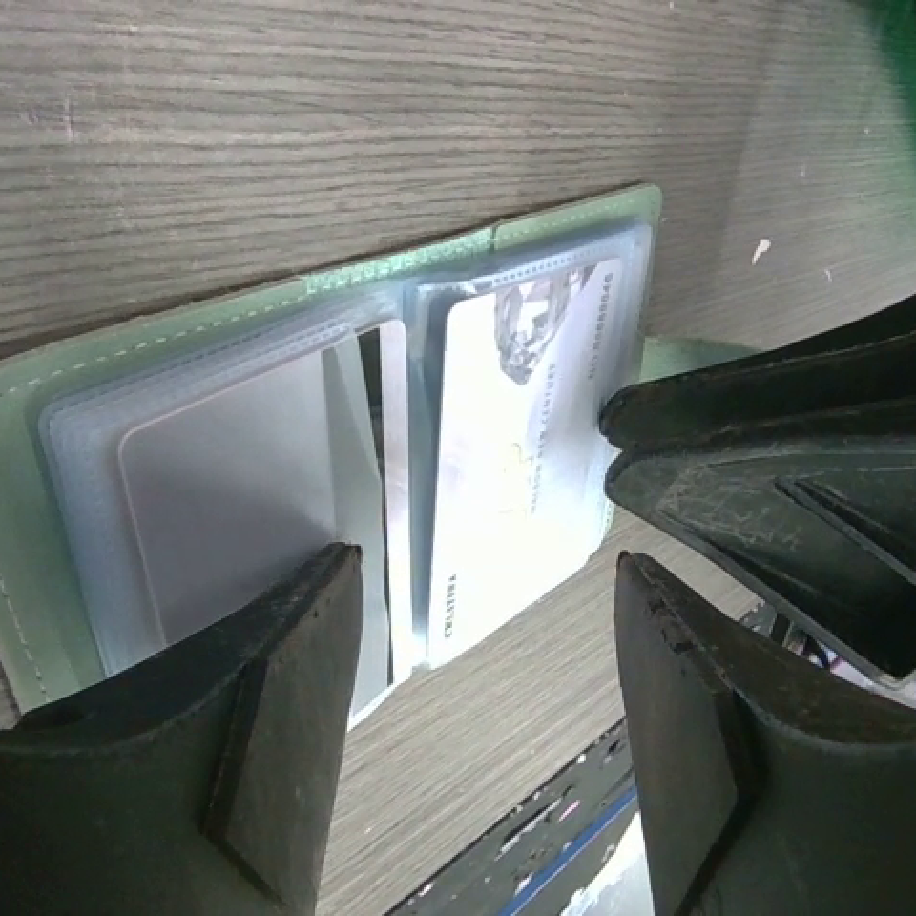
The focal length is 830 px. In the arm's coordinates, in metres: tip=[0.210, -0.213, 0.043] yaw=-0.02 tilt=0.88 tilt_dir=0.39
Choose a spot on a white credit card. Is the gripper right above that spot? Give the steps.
White credit card: at (541, 334)
Where the gripper would land: (397, 511)
Gap right in the picture ≈ 0.039 m
Gap up in the picture ≈ 0.026 m
Picture right, in the arm's axes = (cos(yaw), sin(yaw)) = (cos(-0.02), sin(-0.02)) = (1.000, -0.020)
Picture up, in the arm's axes = (-sin(yaw), cos(yaw)) = (0.020, 1.000)
Move = gap right × picture right + gap up × picture up = 0.039 × (1.000, -0.020) + 0.026 × (0.020, 1.000) = (0.040, 0.025) m
New position = tip + move = (0.210, -0.213) + (0.040, 0.025) = (0.250, -0.188) m
Distance to move = √(0.040² + 0.025²) = 0.047 m
Lined up (within 0.02 m)? 0.047 ≥ 0.02, so no
